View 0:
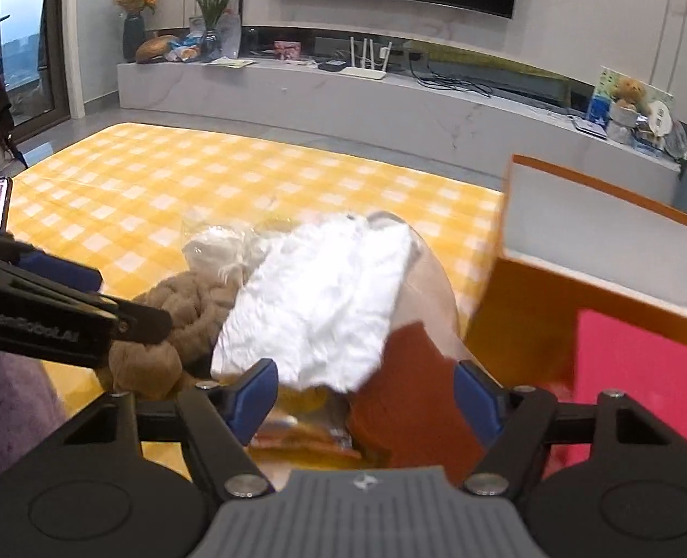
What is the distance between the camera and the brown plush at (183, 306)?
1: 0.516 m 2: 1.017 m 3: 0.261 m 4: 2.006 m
3
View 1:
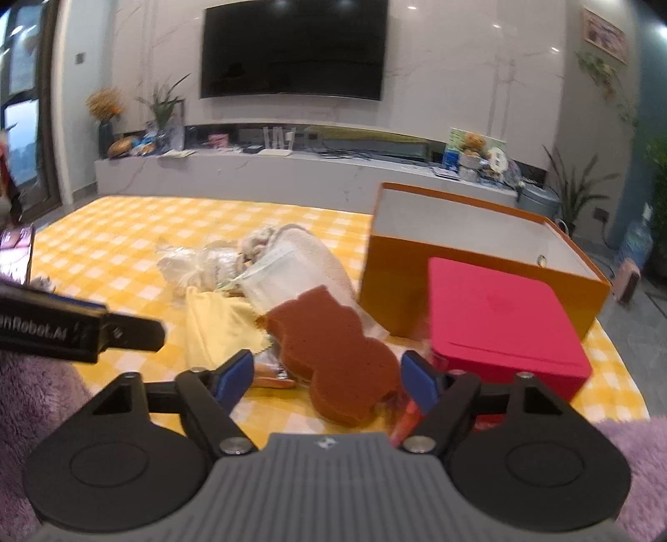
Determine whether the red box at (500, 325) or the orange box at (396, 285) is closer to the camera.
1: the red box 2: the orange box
1
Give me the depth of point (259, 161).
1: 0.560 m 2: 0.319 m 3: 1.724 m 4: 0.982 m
3
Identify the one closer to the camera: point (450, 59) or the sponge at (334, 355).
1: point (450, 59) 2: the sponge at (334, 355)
2
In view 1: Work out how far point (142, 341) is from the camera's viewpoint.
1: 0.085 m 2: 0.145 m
2
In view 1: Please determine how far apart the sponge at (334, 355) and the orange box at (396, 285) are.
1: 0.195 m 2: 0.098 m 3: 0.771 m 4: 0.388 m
2
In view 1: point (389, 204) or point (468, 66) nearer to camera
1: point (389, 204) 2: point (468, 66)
1
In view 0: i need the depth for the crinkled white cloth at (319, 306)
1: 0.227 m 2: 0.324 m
1
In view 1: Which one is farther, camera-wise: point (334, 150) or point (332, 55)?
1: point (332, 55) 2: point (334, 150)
2
